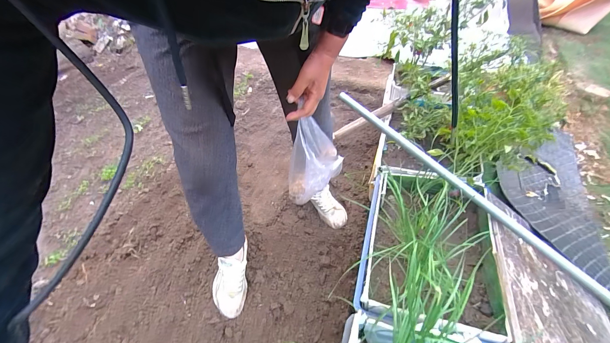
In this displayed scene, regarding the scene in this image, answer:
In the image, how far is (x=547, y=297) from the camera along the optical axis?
2.238 ft

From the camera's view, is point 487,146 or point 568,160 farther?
point 568,160

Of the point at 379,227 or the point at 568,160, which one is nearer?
the point at 379,227

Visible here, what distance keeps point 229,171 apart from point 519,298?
0.71 metres

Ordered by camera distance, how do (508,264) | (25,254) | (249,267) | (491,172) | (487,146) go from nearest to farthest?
(25,254) < (508,264) < (487,146) < (249,267) < (491,172)

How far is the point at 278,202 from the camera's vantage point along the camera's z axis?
114.9cm

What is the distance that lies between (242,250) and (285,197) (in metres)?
0.34

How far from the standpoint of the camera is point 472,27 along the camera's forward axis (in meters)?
1.11

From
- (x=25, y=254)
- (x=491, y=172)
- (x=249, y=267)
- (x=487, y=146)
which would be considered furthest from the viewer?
(x=491, y=172)

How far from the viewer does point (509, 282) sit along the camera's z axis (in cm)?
62.5

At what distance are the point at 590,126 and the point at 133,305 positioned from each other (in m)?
2.14

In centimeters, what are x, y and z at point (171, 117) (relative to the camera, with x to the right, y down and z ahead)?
(-25.8, -10.5, 52.8)

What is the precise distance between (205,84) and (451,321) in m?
0.63

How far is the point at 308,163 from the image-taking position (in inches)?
26.44

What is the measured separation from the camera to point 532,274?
698mm

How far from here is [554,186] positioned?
3.657ft

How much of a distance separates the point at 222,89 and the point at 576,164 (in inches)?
62.32

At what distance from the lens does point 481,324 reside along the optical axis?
2.095ft

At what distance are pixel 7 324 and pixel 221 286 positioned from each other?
674mm

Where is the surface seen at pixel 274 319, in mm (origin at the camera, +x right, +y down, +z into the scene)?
(-96, 464, 852)

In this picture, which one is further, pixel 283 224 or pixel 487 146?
pixel 283 224

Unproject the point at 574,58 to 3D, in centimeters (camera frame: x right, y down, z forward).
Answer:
(201.8, -84.8, 204.4)

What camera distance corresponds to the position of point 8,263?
0.718 feet
